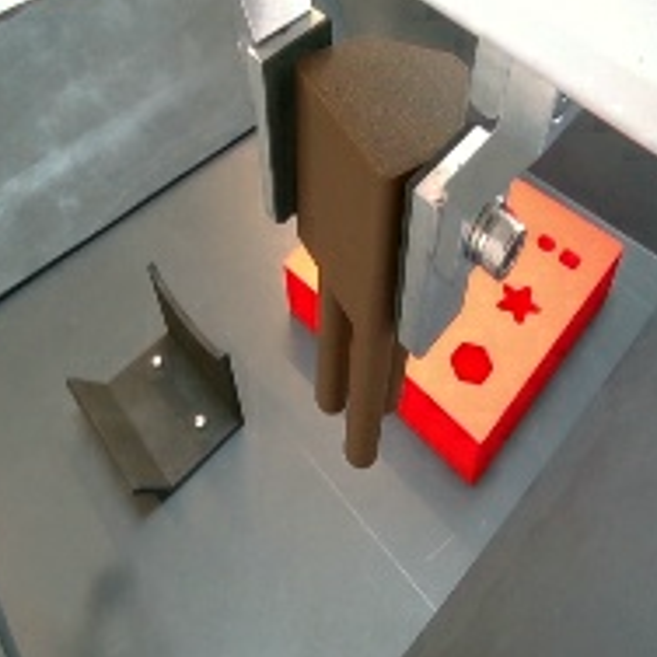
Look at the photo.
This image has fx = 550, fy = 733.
pixel [543, 207] observed depth (inches) = 21.5
distant one of pixel [326, 620], pixel [564, 253] = pixel [564, 253]
farthest of pixel [543, 616] and pixel [414, 145] = pixel [543, 616]
closer to viewer pixel [50, 183] vs pixel [470, 515] = pixel [470, 515]
